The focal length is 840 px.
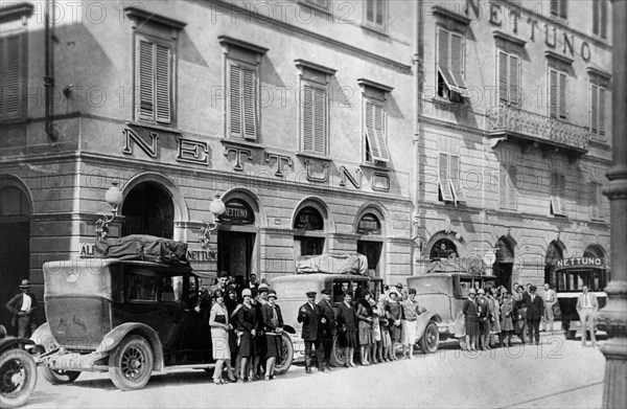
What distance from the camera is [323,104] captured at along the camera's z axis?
24.8 meters

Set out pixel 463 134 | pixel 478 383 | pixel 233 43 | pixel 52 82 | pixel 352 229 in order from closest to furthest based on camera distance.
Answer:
pixel 478 383 < pixel 52 82 < pixel 233 43 < pixel 352 229 < pixel 463 134

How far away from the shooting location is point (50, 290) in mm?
13758

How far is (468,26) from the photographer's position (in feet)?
102

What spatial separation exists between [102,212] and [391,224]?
11522 mm

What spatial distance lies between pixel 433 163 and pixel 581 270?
6.17 meters

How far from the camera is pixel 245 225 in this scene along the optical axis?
22266mm

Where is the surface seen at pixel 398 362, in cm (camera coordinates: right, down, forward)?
(187, 346, 1845)

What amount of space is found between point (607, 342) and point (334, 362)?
412 inches

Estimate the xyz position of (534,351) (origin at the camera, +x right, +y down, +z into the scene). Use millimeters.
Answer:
(5631, 3754, 21453)

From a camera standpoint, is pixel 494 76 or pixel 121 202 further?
pixel 494 76

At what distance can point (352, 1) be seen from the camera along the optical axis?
85.9 ft

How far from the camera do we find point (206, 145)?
68.8ft

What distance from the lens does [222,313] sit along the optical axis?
565 inches

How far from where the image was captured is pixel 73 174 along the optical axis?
18.0 metres

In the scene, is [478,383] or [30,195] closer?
[478,383]

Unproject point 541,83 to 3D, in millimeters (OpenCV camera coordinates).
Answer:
(9033, -4796, 33312)

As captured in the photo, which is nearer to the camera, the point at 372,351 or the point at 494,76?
the point at 372,351

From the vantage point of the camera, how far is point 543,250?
3300 centimetres

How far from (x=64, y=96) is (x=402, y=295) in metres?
9.12

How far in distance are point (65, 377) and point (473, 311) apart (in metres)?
10.9

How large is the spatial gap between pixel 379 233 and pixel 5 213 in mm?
12478

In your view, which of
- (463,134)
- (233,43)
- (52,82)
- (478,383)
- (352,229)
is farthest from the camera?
(463,134)
